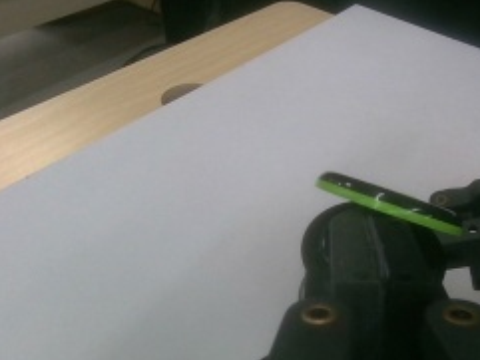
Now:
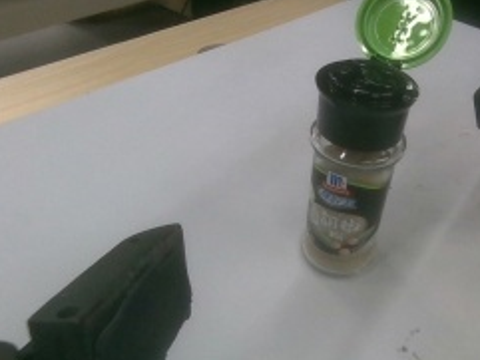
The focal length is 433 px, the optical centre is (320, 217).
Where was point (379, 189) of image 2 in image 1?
out of view
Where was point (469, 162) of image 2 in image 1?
hidden
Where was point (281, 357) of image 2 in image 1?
out of view
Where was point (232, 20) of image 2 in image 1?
[203, 50]
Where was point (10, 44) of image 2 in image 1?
out of view
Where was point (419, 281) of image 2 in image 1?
out of view
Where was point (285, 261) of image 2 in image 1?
out of view
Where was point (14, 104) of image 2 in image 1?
out of view
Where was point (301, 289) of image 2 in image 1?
out of view
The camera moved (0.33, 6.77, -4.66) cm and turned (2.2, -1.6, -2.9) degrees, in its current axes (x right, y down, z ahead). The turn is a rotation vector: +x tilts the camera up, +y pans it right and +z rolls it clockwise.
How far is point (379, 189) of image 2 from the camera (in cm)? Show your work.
Same point in image 1: out of view, so can't triangulate
Depth ≈ 19.1 cm
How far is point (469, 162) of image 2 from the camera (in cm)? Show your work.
Same point in image 1: hidden, so can't triangulate
Depth ≈ 31.7 cm
